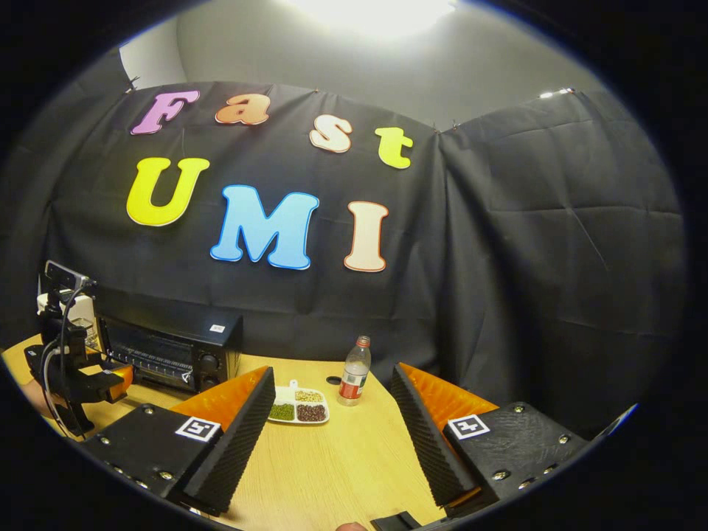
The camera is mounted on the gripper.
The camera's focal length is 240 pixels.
<question>Depth estimate for the point at [384, 144], please. Roughly is fine.</question>
<answer>Approx. 36 inches</answer>
<question>Which has more distance from the camera: the point at [339, 391] or the point at [290, 342]?</question>
<answer>The point at [290, 342]</answer>
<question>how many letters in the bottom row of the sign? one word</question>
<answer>Three</answer>
<question>At what distance from the camera does the point at [337, 444] appear? Roughly is fine.</question>
<answer>Approx. 13 inches</answer>
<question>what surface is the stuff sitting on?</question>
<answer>It's on a light wood-coloured table.</answer>
<question>I need to know: is the point at [489, 300] nearer the camera than the bottle at [355, 372] is? Return a boolean.</question>
<answer>False</answer>
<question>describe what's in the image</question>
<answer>A fisheye view past two black and orange gripper jaws shows a table with a divided white dish, a clear bottle with a red label and a black oven-like appliance, with colourful letters reading "Fast UMI" on black cloth behind.</answer>
